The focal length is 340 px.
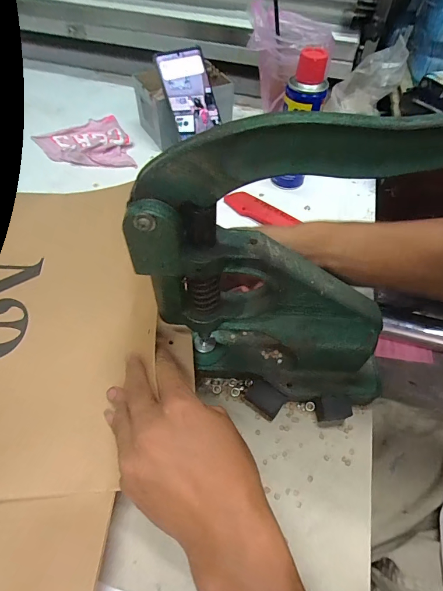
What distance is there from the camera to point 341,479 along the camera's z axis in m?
0.289

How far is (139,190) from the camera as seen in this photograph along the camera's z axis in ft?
0.595

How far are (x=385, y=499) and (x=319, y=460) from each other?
0.142 metres

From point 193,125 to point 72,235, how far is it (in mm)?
275

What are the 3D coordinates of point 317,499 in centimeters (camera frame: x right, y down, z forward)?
(8.0, 16.9, 28.0)

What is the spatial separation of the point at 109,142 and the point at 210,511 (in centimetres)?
54.4

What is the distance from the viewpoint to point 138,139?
58.6cm

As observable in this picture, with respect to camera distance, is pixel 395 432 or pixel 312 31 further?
pixel 312 31

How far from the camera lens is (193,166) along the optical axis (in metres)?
0.169

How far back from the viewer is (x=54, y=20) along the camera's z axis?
0.631 metres

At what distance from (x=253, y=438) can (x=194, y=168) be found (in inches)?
9.40

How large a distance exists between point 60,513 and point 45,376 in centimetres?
10.9

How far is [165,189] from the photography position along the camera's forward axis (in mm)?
180

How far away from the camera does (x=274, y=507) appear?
27.7 cm

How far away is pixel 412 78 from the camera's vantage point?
0.573 meters

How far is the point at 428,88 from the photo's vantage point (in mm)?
495

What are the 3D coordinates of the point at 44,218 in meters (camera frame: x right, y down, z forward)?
(-0.206, -0.090, 0.394)

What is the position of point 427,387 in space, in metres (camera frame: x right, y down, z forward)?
(0.639, 0.286, 1.051)

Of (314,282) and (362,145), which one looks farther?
(314,282)

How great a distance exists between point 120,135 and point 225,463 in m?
0.539

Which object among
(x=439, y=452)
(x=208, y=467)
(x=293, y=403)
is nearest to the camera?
(x=208, y=467)

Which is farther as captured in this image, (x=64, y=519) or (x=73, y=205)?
(x=73, y=205)

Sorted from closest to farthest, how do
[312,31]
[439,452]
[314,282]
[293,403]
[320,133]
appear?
[320,133]
[314,282]
[293,403]
[439,452]
[312,31]
